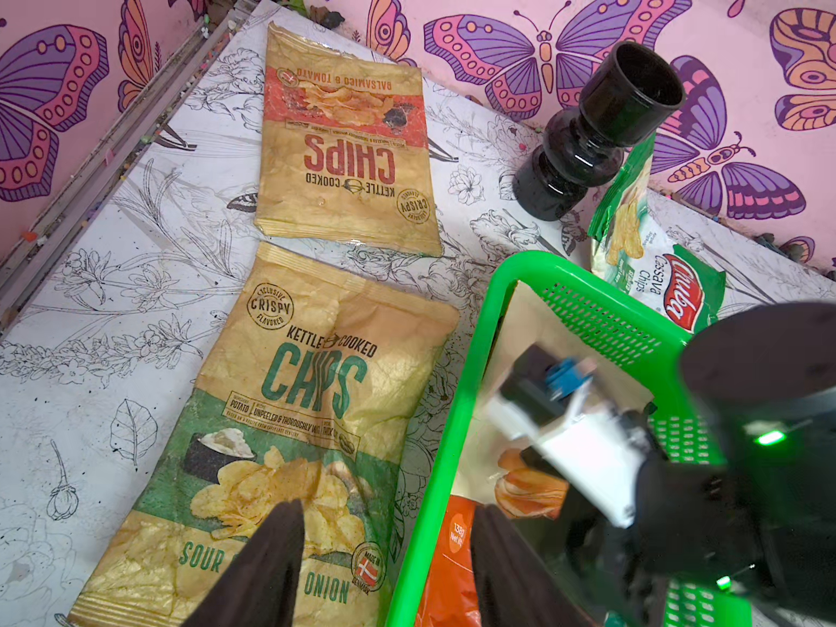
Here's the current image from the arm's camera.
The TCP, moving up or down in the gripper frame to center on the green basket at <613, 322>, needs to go 3.2 in down.
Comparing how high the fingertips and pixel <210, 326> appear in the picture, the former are lower.
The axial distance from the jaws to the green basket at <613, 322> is 10.2 in.
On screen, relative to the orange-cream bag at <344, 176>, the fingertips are lower.
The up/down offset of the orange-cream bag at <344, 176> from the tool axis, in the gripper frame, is 1.4 in up.
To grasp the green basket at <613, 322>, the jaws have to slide right.
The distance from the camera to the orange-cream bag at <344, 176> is 16.5 in.
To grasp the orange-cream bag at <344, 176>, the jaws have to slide left.
